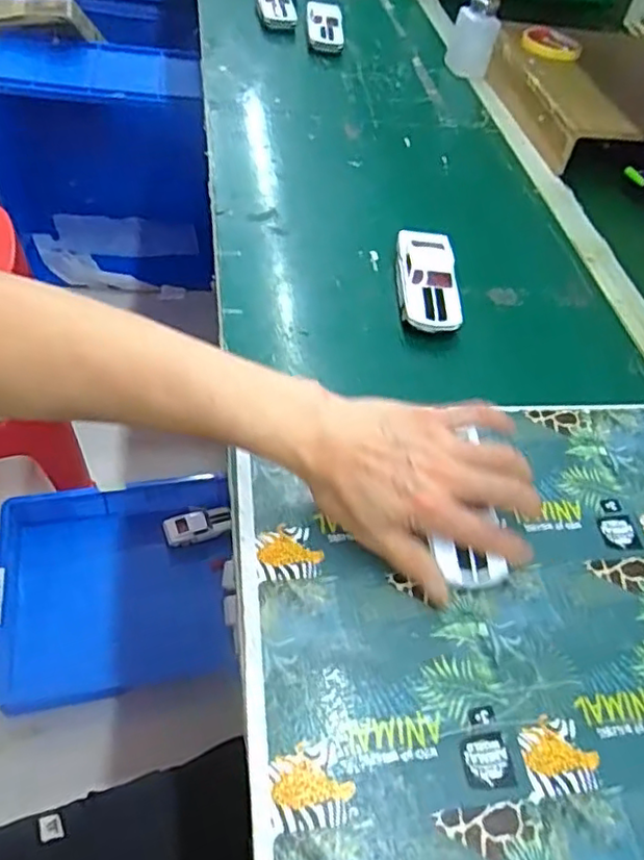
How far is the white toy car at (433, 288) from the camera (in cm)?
62.0
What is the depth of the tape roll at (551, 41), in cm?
96.4
